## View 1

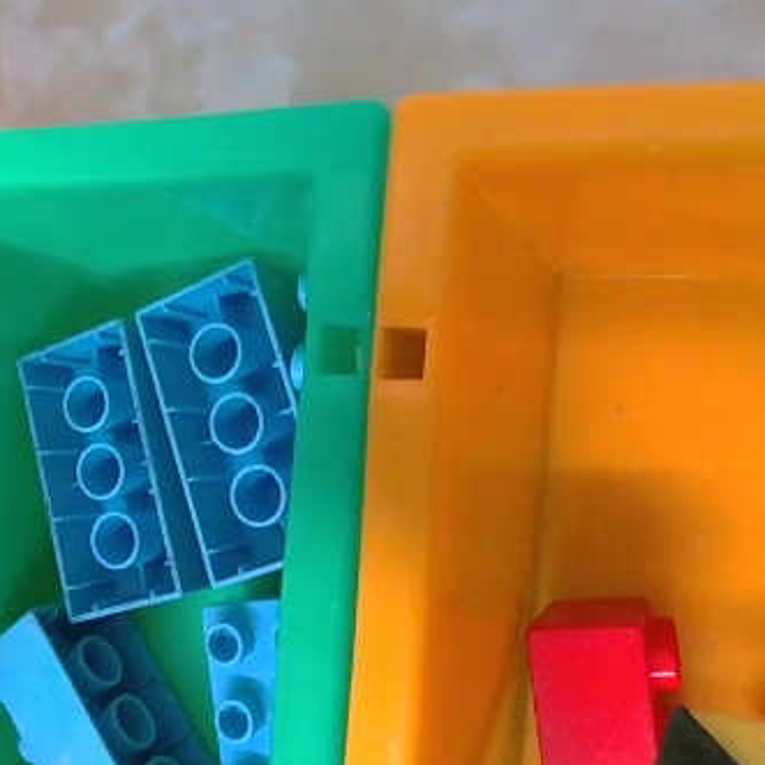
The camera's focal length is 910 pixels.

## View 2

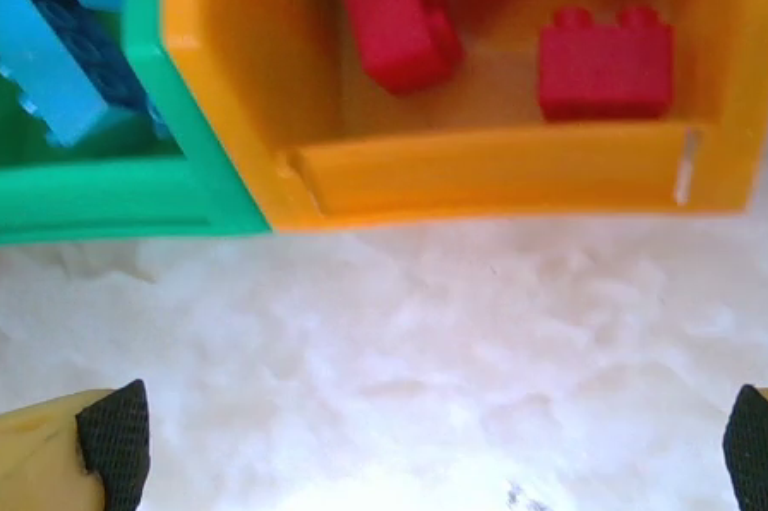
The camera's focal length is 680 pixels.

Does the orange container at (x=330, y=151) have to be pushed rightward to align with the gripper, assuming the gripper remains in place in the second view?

Yes.

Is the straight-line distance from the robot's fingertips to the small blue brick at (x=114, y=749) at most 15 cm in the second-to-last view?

Yes.

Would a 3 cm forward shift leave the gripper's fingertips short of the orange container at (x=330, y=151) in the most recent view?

Yes.

